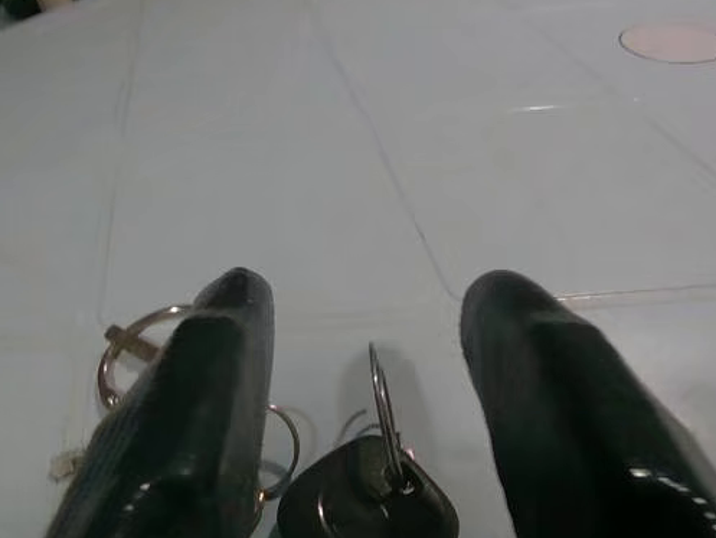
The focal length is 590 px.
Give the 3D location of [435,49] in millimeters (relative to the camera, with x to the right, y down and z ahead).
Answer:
(38, -109, 291)

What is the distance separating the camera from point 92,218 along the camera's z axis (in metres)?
0.200

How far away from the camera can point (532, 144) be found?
22.2 centimetres

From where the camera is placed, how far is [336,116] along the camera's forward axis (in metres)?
0.246

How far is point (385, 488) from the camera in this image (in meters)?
0.112

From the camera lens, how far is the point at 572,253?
6.96 inches

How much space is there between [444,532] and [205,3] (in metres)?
0.356

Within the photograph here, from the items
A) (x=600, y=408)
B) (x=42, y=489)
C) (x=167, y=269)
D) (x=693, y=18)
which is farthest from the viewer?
(x=693, y=18)

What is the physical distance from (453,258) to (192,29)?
241mm

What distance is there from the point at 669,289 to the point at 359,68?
175mm

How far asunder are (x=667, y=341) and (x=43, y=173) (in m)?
0.223

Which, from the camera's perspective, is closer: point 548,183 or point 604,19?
point 548,183

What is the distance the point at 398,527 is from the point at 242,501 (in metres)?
0.048

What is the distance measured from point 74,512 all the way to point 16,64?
32.7 centimetres

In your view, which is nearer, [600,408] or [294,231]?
[600,408]

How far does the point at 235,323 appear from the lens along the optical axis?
7.8 centimetres

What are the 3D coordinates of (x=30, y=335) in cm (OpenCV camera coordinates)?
(-9.4, 1.9, 16.1)

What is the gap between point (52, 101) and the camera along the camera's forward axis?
0.272 m

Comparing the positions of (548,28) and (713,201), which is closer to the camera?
(713,201)

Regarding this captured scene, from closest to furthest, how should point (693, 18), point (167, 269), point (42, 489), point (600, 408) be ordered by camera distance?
1. point (600, 408)
2. point (42, 489)
3. point (167, 269)
4. point (693, 18)

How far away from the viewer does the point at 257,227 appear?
192 mm

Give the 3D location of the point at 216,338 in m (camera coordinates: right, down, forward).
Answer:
(-0.018, 0.009, 0.073)

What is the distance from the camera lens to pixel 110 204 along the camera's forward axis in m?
0.206
